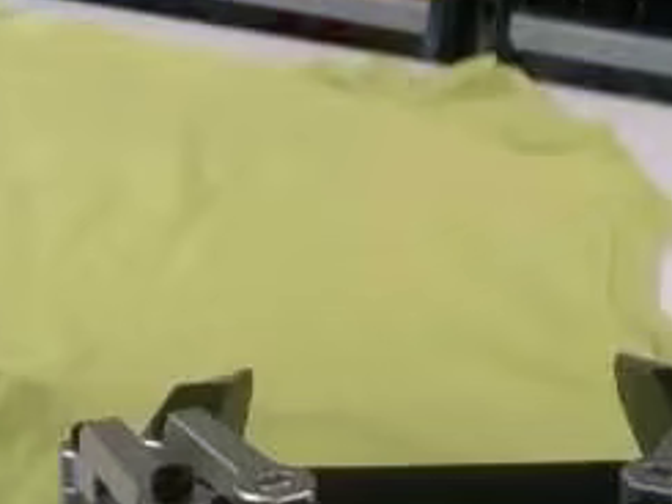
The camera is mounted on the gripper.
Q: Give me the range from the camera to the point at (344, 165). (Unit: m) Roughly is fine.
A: About 0.50 metres
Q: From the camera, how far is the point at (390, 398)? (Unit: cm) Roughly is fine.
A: About 33 centimetres
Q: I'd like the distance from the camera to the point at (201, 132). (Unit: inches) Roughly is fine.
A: About 21 inches
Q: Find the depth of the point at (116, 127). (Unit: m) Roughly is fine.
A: About 0.52 metres
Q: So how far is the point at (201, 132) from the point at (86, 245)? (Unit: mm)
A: About 136 millimetres
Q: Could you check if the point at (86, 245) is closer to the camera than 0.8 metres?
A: Yes
